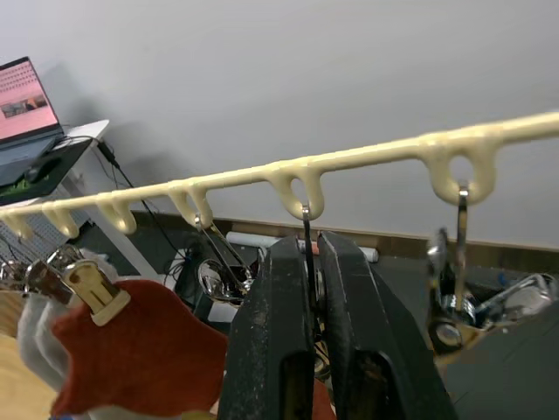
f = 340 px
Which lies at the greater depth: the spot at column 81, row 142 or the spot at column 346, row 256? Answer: The spot at column 81, row 142 is farther.
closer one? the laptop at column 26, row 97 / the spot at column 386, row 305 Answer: The spot at column 386, row 305 sits closer.
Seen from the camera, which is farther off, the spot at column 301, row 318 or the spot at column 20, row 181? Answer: That's the spot at column 20, row 181.
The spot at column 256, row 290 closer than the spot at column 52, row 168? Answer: Yes.
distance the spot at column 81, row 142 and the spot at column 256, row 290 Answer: roughly 106.7 cm
